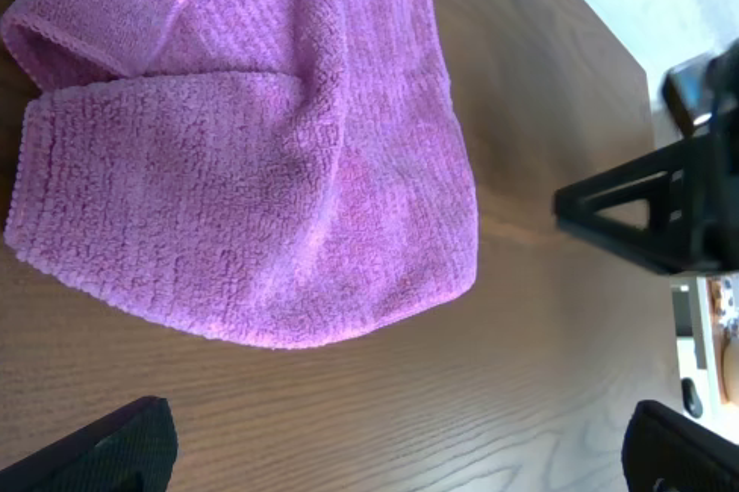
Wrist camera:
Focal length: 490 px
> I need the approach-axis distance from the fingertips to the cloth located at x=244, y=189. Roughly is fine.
Close to 13 cm.
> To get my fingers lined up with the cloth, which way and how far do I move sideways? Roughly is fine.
Looks like 6 cm left.
